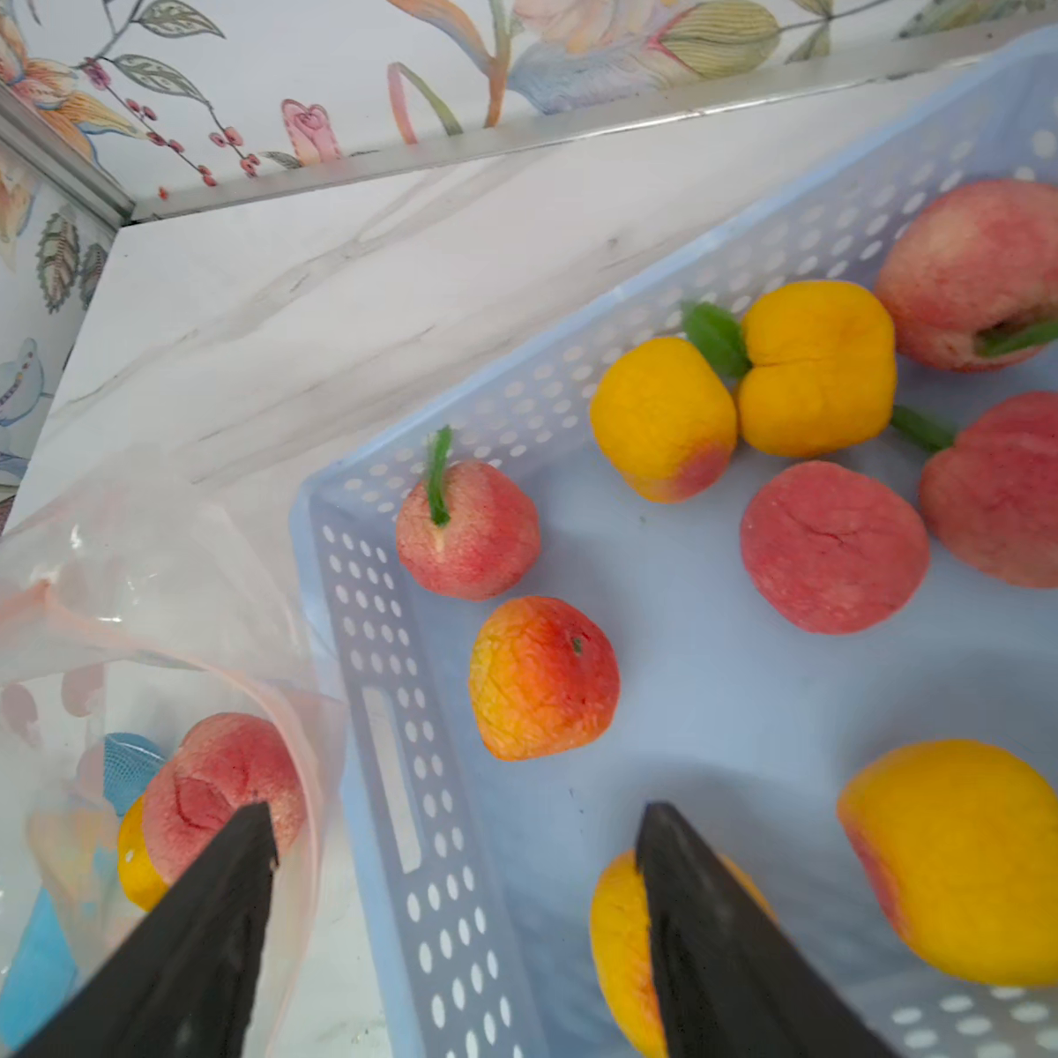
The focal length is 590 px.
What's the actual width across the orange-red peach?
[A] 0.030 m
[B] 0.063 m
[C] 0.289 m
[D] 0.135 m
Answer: B
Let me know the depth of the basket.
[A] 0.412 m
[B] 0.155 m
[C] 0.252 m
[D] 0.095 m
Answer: C
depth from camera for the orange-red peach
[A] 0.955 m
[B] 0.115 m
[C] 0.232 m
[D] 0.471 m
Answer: C
